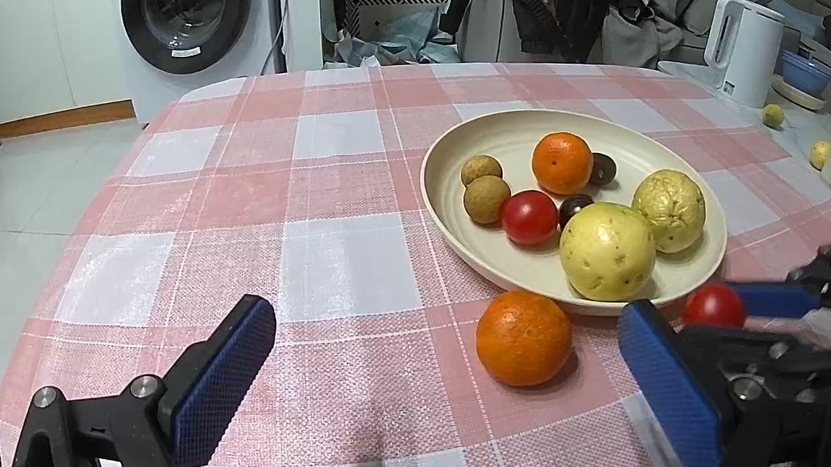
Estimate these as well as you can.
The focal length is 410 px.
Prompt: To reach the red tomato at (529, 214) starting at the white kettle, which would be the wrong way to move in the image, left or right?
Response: Right.

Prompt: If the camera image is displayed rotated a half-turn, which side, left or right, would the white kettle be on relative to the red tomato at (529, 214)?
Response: Left.

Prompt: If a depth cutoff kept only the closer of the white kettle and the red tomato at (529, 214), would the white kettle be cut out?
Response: Yes.

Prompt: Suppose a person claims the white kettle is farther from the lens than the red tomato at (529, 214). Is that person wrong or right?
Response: Right.

